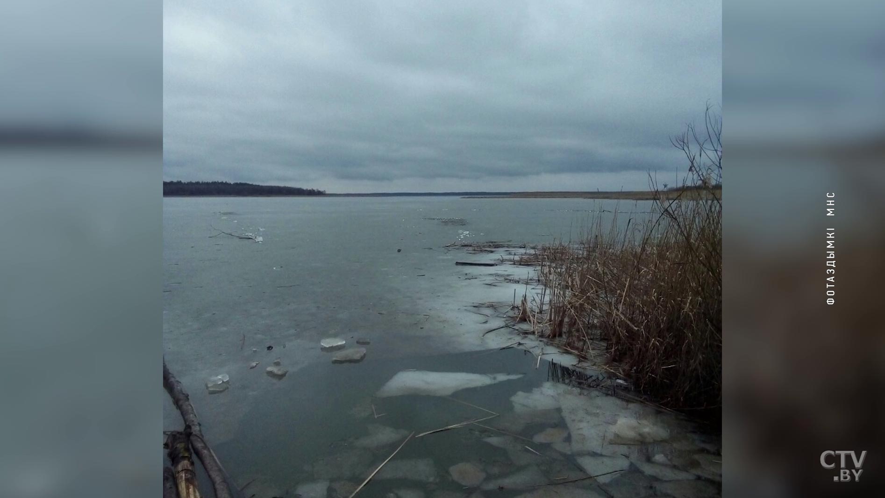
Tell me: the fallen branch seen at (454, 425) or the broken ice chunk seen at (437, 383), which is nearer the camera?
the fallen branch
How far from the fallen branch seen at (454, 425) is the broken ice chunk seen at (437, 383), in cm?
roughly 74.7 cm
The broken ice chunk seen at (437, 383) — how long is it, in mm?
roughly 1151 mm
